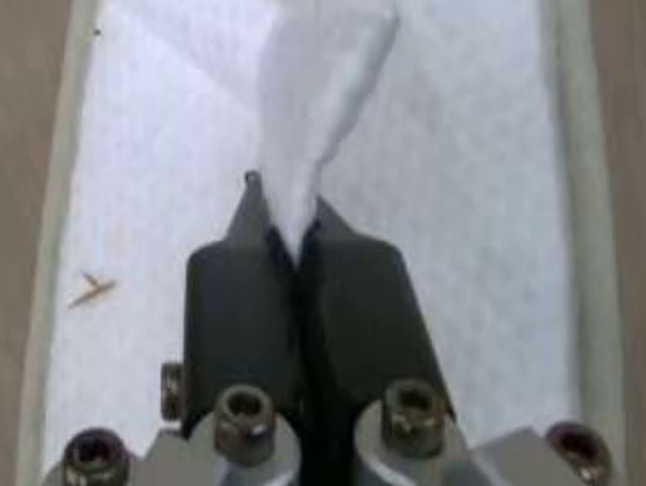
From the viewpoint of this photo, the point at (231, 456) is 93 mm away.
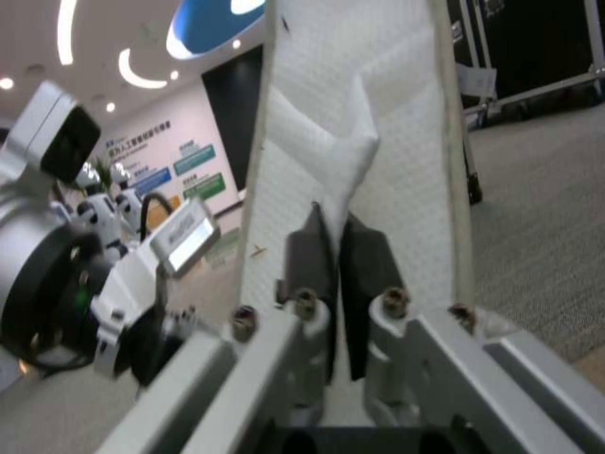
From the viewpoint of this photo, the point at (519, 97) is 1932 mm away.
